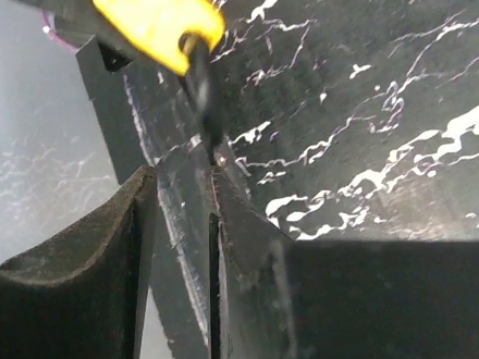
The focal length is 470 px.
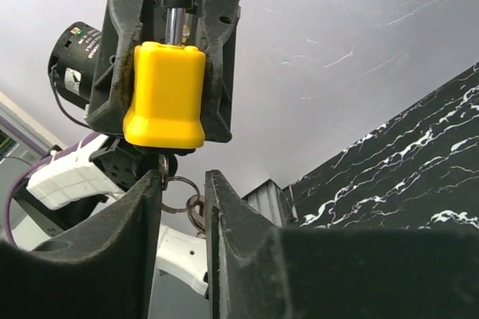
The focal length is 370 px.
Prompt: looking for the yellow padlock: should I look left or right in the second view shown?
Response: Left

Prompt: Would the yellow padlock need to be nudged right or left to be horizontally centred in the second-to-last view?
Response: Right

